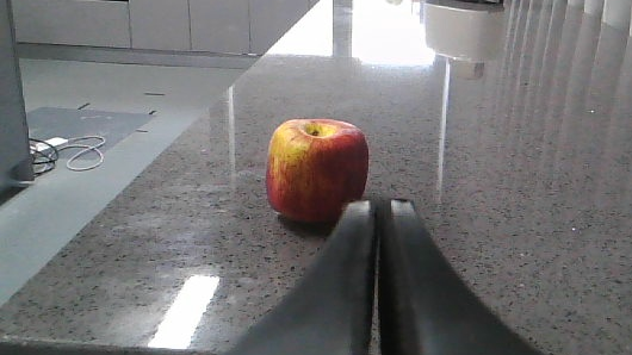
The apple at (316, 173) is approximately 6.7 cm in width.
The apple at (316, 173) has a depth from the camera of 38.2 cm.
